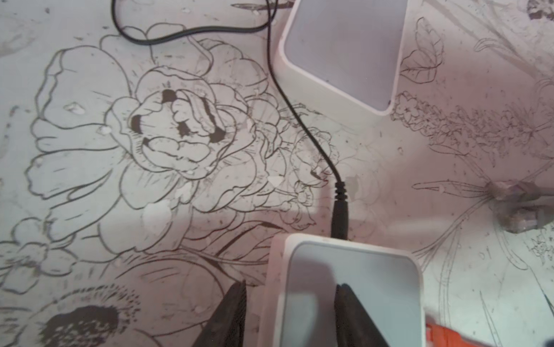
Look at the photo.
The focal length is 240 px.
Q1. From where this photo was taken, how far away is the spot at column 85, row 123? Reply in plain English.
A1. Somewhere near 10.7 centimeters.

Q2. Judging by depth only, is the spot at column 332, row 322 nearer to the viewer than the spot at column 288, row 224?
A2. Yes

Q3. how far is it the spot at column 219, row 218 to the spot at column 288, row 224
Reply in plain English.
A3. Straight line: 3.3 centimeters.

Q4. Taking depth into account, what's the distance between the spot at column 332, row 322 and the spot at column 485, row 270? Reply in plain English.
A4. The distance is about 12.6 centimeters.

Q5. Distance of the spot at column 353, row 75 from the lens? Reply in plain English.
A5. Around 12.5 centimeters.

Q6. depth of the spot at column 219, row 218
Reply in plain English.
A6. Its depth is about 11.4 centimeters.

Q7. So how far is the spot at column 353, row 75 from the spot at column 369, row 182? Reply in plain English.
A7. 5.7 centimeters or so.

